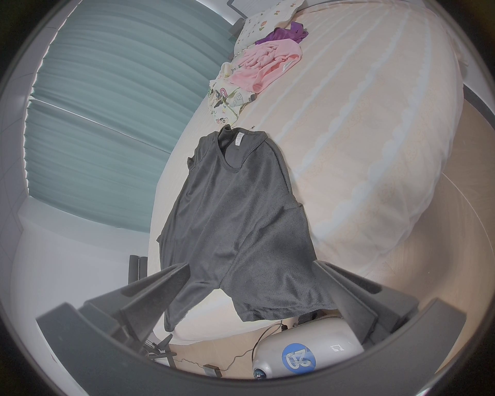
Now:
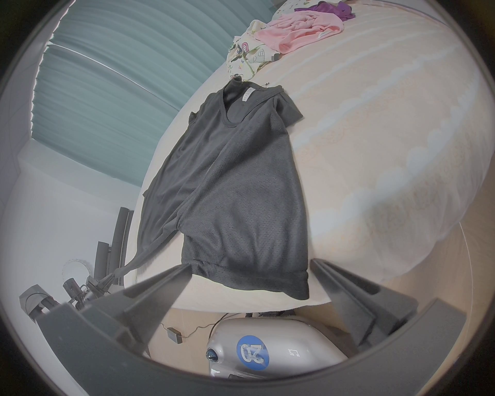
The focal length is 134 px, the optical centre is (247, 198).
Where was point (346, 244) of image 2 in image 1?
[340, 241]
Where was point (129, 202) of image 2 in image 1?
[138, 249]
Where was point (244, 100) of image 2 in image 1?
[237, 144]
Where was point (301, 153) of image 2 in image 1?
[296, 187]
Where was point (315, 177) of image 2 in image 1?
[309, 203]
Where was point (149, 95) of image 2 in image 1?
[139, 143]
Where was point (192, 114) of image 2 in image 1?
[189, 159]
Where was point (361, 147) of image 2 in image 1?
[335, 173]
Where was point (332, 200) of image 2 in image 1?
[324, 215]
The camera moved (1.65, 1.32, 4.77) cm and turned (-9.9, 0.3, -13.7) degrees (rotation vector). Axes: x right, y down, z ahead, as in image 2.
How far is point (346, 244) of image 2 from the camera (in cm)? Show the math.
In image 1: (340, 241)
Lens distortion: too large to triangulate
Depth ≈ 7.1 cm
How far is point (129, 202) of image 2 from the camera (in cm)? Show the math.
In image 1: (138, 249)
Lens distortion: too large to triangulate
Depth ≈ 180.9 cm
